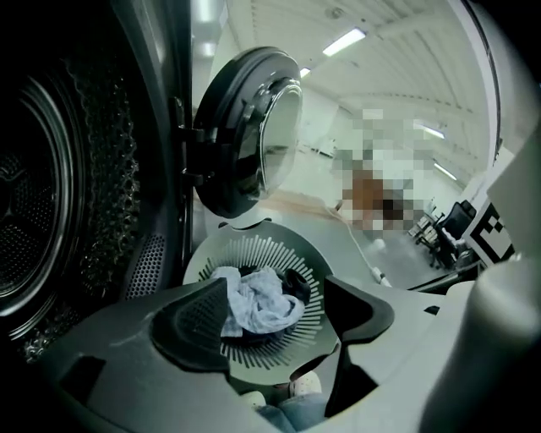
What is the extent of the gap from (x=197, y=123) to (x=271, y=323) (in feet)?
1.369

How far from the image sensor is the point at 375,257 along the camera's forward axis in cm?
81.4

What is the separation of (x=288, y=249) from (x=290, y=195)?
3.377ft

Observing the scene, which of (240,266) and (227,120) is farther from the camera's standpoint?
(240,266)

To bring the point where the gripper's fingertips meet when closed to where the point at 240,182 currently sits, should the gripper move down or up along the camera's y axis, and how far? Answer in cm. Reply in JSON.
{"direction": "up", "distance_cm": 11.8}

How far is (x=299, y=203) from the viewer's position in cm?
126.5

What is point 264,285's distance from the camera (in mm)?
326

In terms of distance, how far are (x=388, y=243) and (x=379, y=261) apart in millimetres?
461

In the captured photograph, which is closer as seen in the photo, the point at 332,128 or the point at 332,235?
the point at 332,235

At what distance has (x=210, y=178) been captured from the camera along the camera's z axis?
0.643 ft

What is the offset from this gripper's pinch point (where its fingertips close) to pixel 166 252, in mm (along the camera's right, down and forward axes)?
(-184, 7, 58)

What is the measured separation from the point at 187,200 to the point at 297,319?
1.209ft

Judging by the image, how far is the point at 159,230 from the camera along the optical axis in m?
0.169

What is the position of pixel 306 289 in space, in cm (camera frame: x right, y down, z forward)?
(9.0, 20.5, 32.1)

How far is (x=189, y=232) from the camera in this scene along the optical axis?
0.222 metres

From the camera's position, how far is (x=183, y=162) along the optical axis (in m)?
0.153

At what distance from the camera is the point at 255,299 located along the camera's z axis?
0.298m

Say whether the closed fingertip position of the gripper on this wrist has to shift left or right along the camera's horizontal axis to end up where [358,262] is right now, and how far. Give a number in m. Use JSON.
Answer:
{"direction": "right", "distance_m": 0.545}

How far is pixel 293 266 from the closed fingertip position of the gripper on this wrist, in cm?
31.1

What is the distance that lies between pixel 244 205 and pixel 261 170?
151mm

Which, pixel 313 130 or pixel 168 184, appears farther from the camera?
pixel 313 130

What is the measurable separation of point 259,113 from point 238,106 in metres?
0.042

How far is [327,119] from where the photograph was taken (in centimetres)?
440.4

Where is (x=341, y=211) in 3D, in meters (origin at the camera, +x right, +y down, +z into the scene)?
(0.774, -0.045, 1.375)

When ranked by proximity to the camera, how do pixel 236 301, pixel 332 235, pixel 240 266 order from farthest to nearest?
pixel 332 235, pixel 240 266, pixel 236 301

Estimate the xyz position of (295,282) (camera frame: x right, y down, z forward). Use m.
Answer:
(0.062, 0.191, 0.341)

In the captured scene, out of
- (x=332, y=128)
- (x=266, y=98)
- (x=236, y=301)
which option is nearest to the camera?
(x=266, y=98)
